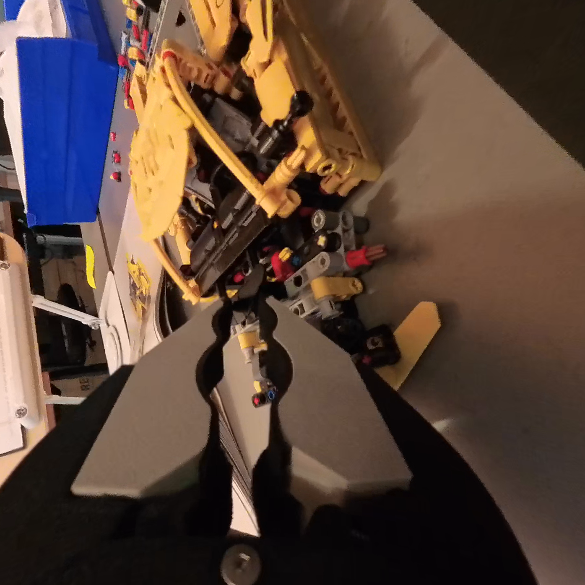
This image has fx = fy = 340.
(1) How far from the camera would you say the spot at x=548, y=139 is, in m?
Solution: Maybe 0.110 m.
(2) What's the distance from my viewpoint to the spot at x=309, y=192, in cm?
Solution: Somewhere near 14.7 cm.
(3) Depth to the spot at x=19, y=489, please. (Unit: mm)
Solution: Estimated at 53 mm.
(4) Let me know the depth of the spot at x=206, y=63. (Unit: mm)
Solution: The spot at x=206, y=63 sits about 154 mm away.
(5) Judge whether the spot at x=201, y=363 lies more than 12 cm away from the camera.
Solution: no
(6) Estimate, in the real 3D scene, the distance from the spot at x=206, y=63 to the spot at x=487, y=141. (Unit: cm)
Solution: I'd say 11.6 cm.
